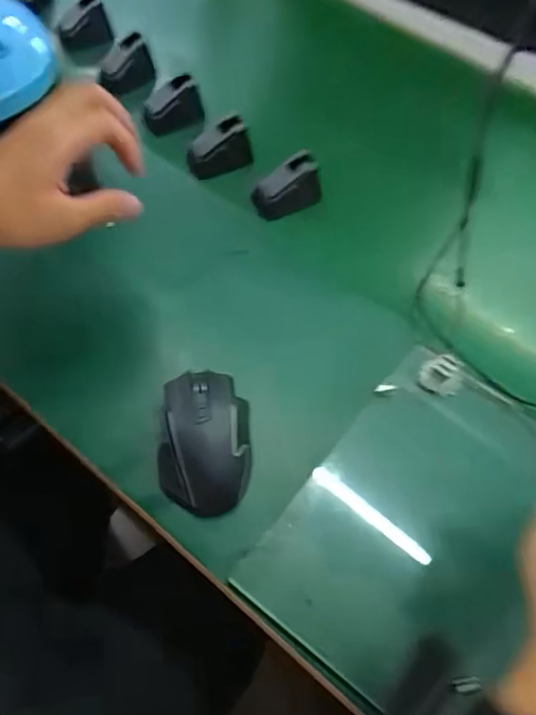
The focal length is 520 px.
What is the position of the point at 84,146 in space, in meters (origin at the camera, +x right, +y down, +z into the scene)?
(-0.129, -0.142, 0.379)

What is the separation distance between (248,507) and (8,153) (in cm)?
31.2

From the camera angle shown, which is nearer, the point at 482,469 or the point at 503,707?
the point at 503,707

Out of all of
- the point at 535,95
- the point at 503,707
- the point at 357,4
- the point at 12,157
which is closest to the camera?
the point at 503,707

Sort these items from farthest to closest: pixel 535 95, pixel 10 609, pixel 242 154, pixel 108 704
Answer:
pixel 535 95
pixel 242 154
pixel 10 609
pixel 108 704

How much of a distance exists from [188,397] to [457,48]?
0.63m

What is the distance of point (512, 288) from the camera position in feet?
3.06

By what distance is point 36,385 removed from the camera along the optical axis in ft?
1.61

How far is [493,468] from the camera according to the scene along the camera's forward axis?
1.627 ft

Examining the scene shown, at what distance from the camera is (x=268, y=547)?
0.39 m

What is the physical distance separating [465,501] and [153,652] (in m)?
0.34

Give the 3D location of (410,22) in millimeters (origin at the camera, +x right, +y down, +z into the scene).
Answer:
(174, -418, 787)

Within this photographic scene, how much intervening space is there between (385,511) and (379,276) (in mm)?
241

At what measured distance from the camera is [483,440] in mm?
488

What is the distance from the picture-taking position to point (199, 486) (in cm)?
40.4

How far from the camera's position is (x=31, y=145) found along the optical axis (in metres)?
0.37

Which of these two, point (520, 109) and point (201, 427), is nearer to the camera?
point (201, 427)

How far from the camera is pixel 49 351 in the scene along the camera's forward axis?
47.6cm

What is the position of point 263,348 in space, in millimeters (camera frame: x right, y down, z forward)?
(-7, -3, 533)

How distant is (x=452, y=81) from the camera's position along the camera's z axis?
0.77 meters

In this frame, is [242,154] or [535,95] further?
[535,95]

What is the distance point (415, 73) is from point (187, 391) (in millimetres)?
581

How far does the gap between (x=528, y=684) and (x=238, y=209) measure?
49.1cm
